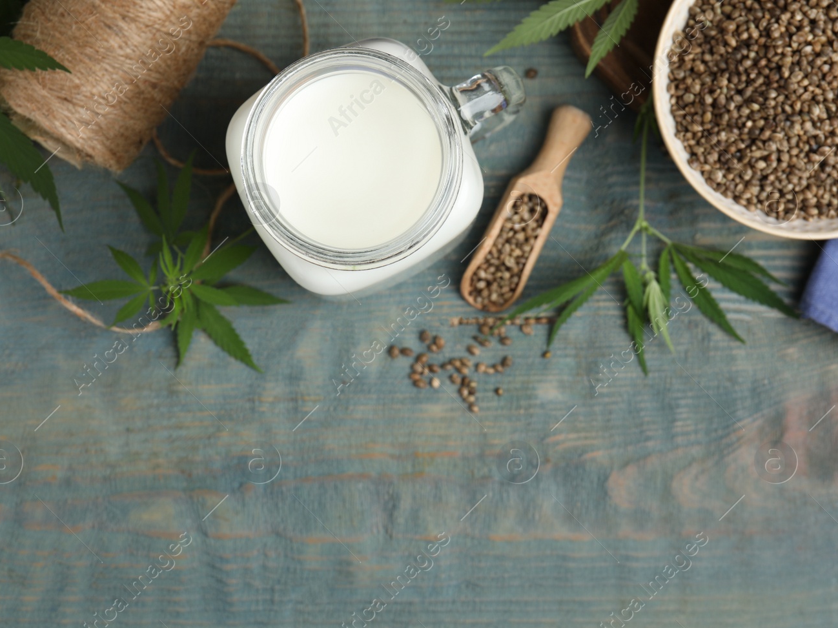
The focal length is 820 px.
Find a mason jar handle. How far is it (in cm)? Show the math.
Pixel: (488, 101)
Endpoints: (462, 121), (520, 77)
Size in pixels = sqrt((520 - 462)^2 + (121 - 77)^2) = 73 px
Actual size ≈ 2.6 cm
Distance from the camera = focal length * actual size / size in pixels = 820 * 2.6 / 73 = 29.2 cm
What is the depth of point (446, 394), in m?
0.365
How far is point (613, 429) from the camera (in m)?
0.366
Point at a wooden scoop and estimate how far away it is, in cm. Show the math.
Pixel: (532, 184)
Endpoints: (476, 306), (578, 110)
Size in pixels = sqrt((578 - 476)^2 + (306 - 110)^2) = 221 px
Actual size ≈ 9.3 cm
Distance from the camera = focal length * actual size / size in pixels = 820 * 9.3 / 221 = 34.5 cm
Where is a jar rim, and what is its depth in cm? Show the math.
Pixel: (270, 197)
Endpoints: (249, 206), (452, 108)
Size in pixels = sqrt((452 - 249)^2 + (206 - 108)^2) = 225 px
Actual size ≈ 7.5 cm
Distance from the camera = focal length * actual size / size in pixels = 820 * 7.5 / 225 = 27.3 cm
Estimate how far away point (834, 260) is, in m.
0.344
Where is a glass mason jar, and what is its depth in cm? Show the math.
Pixel: (365, 164)
Endpoints: (252, 218), (520, 84)
Size in pixels = sqrt((520 - 252)^2 + (218 - 84)^2) = 300 px
Actual size ≈ 10.2 cm
Distance from the camera = focal length * actual size / size in pixels = 820 * 10.2 / 300 = 27.9 cm
